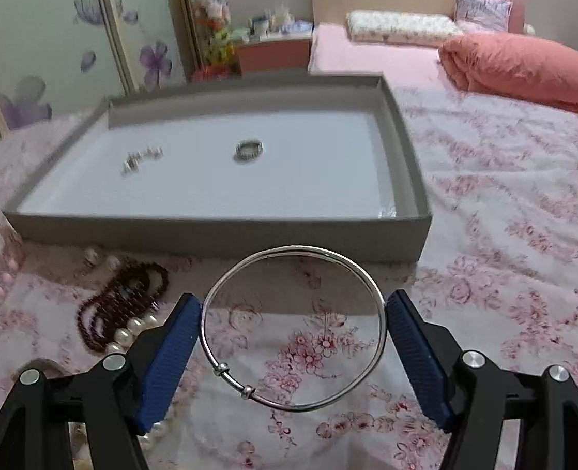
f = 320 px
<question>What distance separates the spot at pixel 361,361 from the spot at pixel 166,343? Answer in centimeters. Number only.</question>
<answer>9.1</answer>
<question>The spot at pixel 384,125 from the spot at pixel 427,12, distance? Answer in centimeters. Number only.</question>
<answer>196.4</answer>
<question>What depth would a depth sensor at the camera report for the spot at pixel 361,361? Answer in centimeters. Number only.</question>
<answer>13.5</answer>
